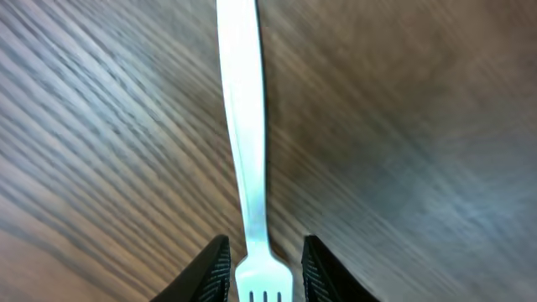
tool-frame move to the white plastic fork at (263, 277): left 1 mm, down 34 mm, forward 16 mm
